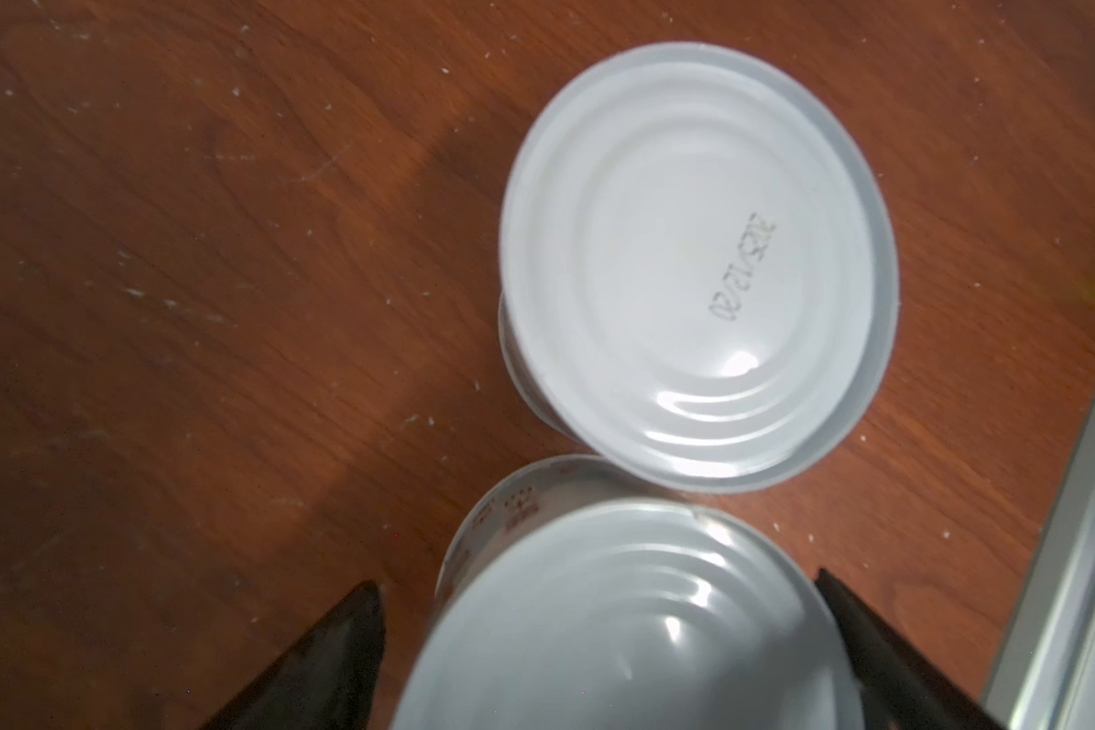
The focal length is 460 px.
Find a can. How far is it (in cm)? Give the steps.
Pixel: (702, 271)
Opposite edges: (697, 490), (701, 44)
Size in the image = sqrt((701 - 697)^2 + (490 - 44)^2) = 446 px
Physical size: about 7.5 cm
Distance = focal length * physical size / size in the image = 460 * 7.5 / 446 = 7.7 cm
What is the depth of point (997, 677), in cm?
15.7
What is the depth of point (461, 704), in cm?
6.6
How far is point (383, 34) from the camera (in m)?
0.137
